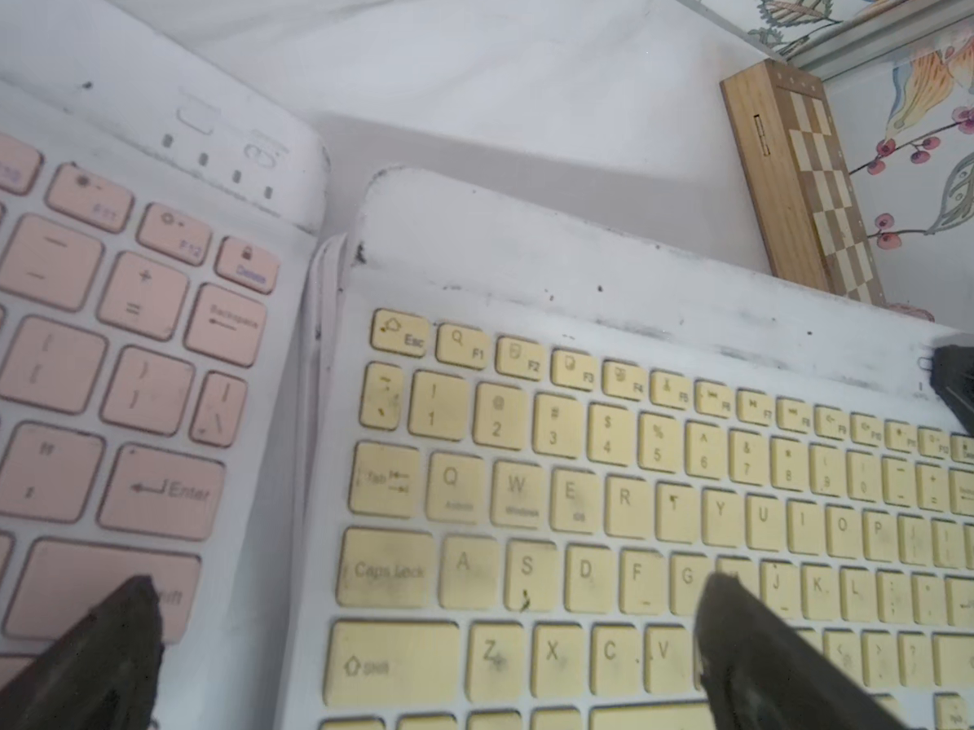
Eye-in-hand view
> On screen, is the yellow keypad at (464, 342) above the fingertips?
Yes.
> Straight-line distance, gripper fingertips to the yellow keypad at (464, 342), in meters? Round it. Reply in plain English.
The distance separating the yellow keypad at (464, 342) from the fingertips is 0.06 m.
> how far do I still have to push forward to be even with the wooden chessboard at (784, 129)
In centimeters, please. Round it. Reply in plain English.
Ignoring sideways offset, the wooden chessboard at (784, 129) is ahead of the fingertips along the approach axis by 29 cm.
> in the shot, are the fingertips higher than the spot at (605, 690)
Yes.
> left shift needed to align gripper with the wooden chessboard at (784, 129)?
no
